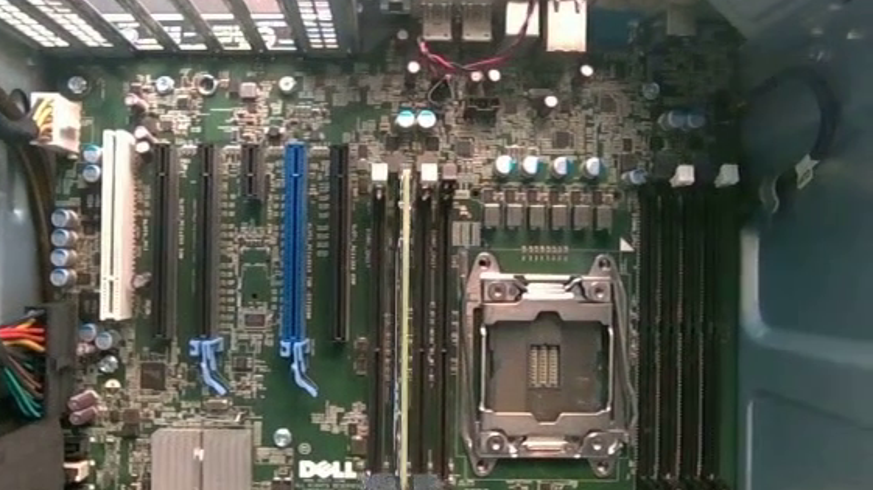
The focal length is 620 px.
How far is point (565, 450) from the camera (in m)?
0.28
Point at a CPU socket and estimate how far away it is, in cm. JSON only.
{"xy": [546, 383], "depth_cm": 28.3}
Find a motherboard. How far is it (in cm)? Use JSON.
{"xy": [346, 273], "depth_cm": 28.3}
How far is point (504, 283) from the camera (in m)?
0.28
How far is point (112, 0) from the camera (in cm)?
23.2
